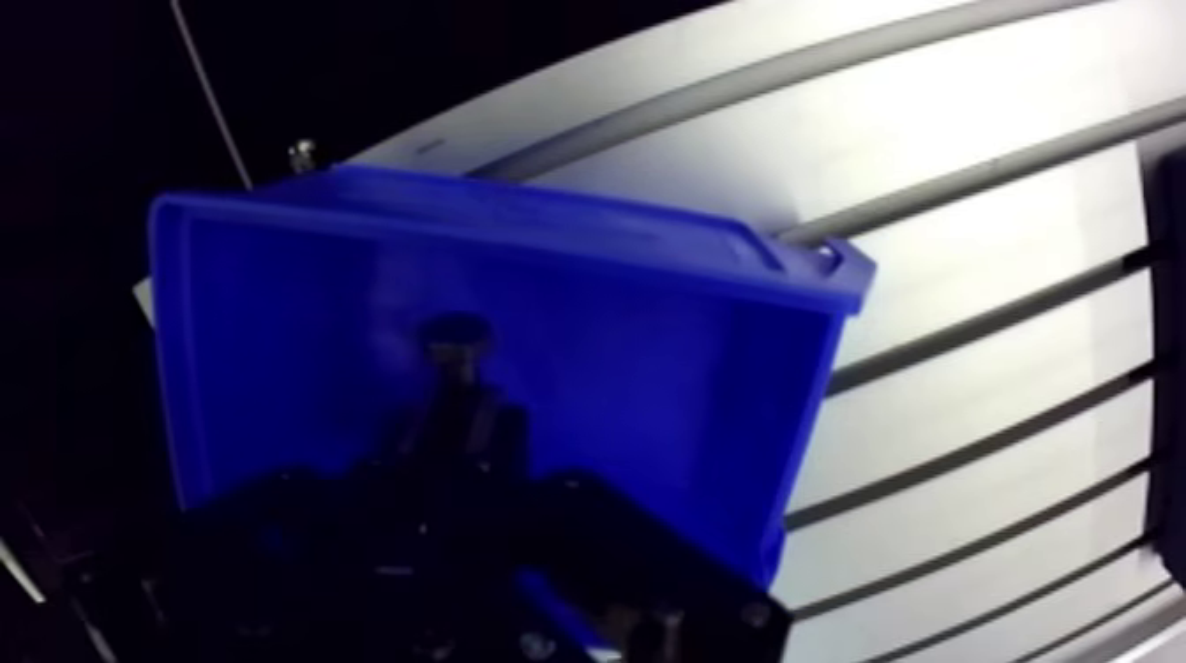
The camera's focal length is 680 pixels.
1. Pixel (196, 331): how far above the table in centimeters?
6.9 centimeters
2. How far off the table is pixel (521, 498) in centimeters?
9.2 centimeters
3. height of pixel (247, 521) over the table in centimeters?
10.8 centimeters
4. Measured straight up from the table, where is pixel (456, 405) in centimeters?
5.7 centimeters
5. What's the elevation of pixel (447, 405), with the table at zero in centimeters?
5.7 centimeters
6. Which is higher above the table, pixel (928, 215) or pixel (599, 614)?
pixel (599, 614)
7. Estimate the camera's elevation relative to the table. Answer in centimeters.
19.7 centimeters
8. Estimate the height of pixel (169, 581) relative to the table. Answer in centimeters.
12.8 centimeters
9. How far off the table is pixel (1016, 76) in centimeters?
0.0 centimeters
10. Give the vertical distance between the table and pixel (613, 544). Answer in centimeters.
10.5 centimeters
